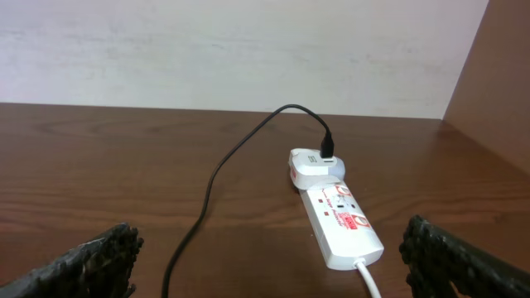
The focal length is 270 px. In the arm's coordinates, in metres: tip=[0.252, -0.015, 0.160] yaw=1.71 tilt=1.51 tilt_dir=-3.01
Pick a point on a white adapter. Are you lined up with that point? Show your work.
White adapter: at (350, 244)
Going straight down, the gripper lands: below the picture
Gap right in the picture ≈ 0.102 m
Gap up in the picture ≈ 0.133 m
Picture right, in the arm's axes = (cos(yaw), sin(yaw)) = (cos(1.71), sin(1.71)) = (-0.139, 0.990)
Picture up, in the arm's axes = (-sin(yaw), cos(yaw)) = (-0.990, -0.139)
Move = gap right × picture right + gap up × picture up = 0.102 × (-0.139, 0.990) + 0.133 × (-0.990, -0.139) = (-0.146, 0.082) m
Goal = tip + move = (0.252, -0.015) + (-0.146, 0.082) = (0.106, 0.067) m
Distance to move = √((-0.146)² + 0.082²) = 0.167 m
Lined up (within 0.02 m)? 0.167 ≥ 0.02, so no
